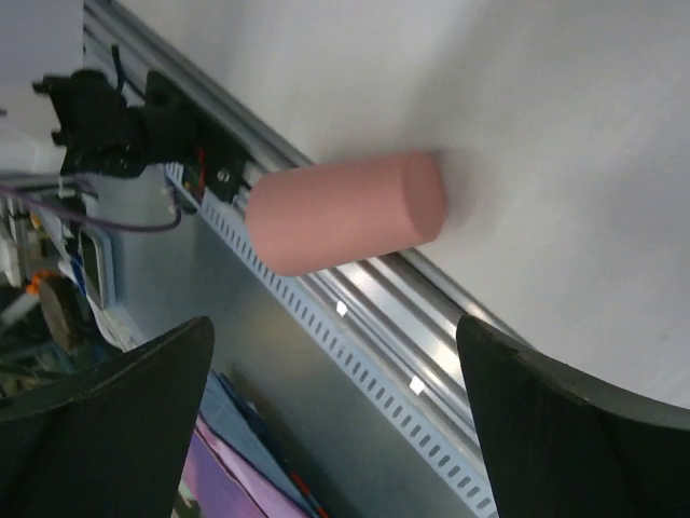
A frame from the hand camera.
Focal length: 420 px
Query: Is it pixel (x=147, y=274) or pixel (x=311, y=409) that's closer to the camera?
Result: pixel (x=311, y=409)
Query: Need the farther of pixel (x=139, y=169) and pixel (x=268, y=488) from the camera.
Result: pixel (x=268, y=488)
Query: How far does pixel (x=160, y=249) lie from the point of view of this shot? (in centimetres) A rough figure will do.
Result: roughly 62 centimetres
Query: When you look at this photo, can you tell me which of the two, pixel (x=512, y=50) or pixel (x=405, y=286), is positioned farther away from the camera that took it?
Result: pixel (x=405, y=286)
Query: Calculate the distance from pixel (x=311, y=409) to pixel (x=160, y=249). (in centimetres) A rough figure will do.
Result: roughly 34 centimetres
